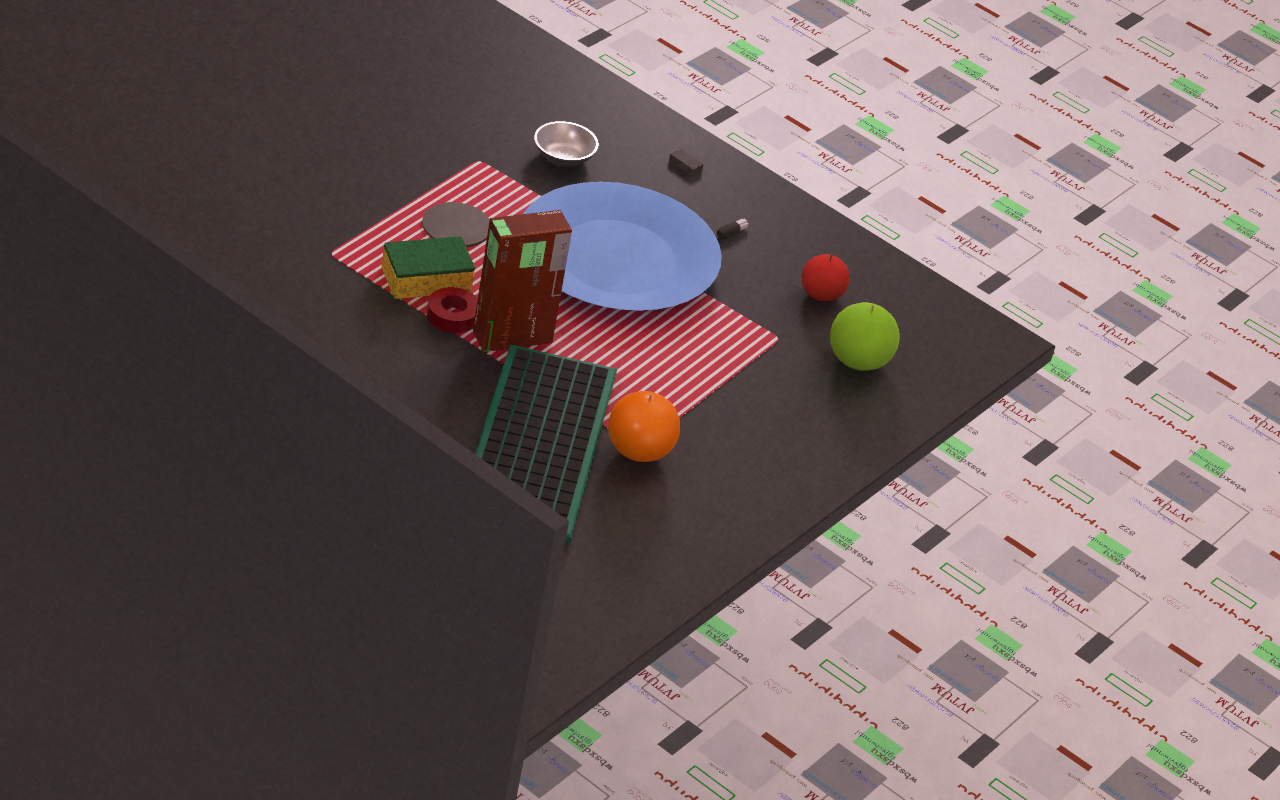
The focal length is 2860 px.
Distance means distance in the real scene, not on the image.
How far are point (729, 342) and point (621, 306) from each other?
0.139 m

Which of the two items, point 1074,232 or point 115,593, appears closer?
point 115,593

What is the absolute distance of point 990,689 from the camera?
4.259m

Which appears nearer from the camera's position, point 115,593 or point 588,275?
point 115,593

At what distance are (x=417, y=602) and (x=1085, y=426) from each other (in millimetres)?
2110

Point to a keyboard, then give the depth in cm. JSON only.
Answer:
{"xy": [547, 425], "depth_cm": 328.2}

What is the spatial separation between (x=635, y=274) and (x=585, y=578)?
0.543 metres

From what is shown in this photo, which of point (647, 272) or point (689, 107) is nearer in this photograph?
point (647, 272)

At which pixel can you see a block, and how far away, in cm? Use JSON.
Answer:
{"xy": [686, 162], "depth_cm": 372.5}

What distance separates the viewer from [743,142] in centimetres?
522.6

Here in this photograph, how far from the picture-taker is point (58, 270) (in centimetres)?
306.1

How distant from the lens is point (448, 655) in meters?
2.896

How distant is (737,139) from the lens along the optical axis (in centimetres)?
523.0

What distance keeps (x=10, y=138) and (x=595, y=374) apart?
29.33 inches

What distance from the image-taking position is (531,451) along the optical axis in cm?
324.4

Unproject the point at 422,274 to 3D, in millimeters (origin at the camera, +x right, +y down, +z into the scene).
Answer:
(-260, -150, 3424)

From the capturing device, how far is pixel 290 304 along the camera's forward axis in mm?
3403

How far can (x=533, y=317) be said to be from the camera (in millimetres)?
3380

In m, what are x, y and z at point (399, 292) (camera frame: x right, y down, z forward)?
(-0.289, -0.129, 3.431)
